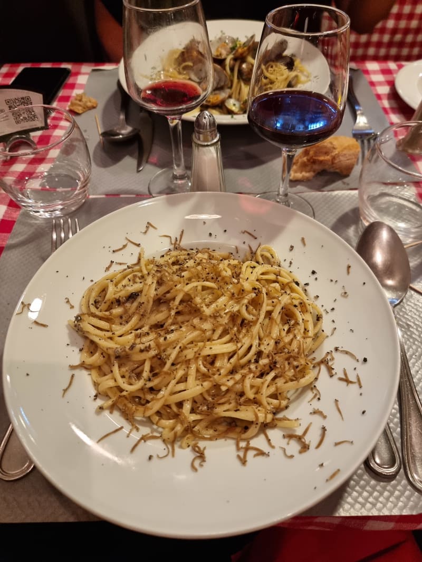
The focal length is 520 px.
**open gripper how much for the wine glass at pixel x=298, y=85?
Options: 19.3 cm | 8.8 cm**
8.8 cm

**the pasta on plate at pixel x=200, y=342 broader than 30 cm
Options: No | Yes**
No

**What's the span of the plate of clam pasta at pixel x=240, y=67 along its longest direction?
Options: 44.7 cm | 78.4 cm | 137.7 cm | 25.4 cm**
25.4 cm

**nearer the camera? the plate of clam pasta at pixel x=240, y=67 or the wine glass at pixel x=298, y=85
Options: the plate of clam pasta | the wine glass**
the wine glass

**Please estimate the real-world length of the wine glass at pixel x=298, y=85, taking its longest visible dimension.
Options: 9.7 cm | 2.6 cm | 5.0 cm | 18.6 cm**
18.6 cm

